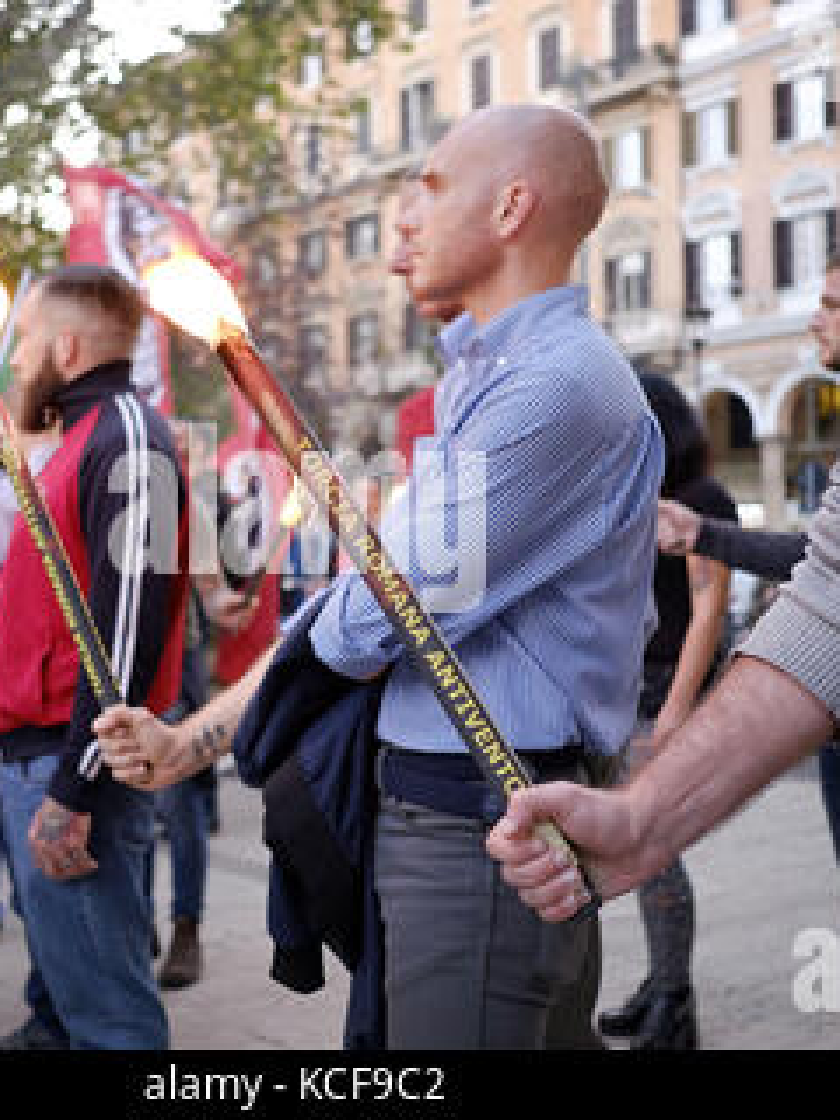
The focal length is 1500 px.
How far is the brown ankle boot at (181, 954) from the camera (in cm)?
513.9
